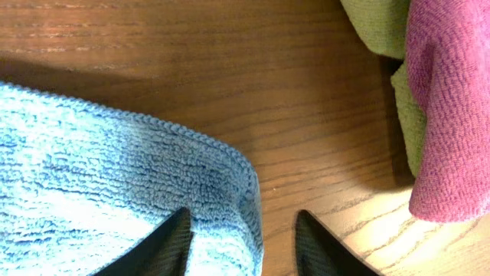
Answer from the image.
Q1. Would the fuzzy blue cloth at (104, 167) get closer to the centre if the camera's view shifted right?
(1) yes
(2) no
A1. (2)

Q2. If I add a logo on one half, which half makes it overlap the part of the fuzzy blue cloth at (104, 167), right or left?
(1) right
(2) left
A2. (2)

